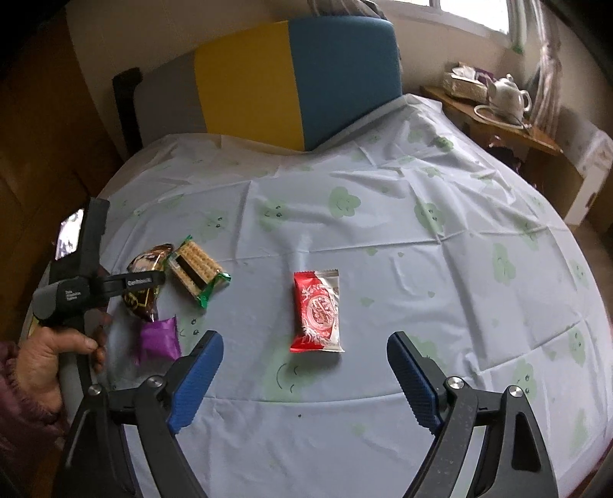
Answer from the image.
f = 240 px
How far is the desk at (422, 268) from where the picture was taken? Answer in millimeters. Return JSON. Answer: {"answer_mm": 244}
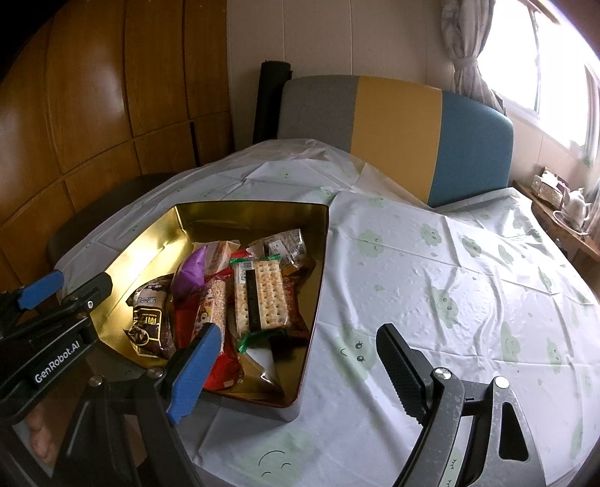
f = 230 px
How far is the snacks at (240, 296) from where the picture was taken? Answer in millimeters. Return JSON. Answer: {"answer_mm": 211}
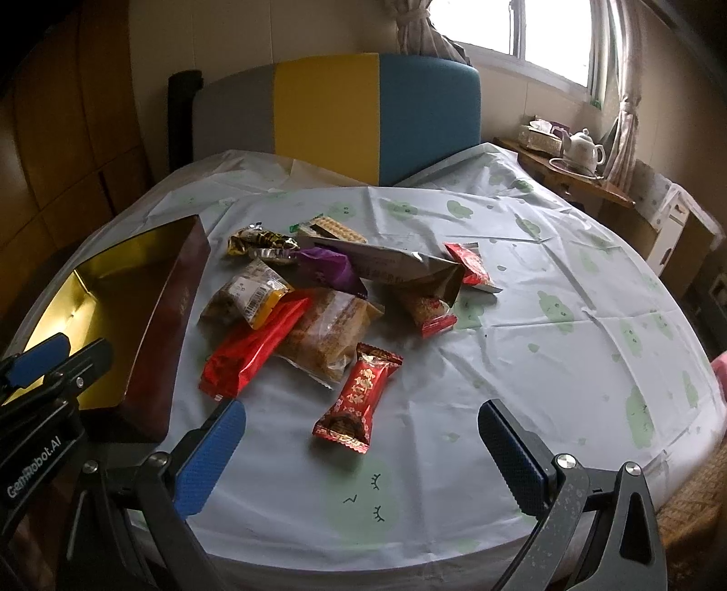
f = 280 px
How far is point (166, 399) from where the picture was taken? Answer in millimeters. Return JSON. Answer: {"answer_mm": 177}
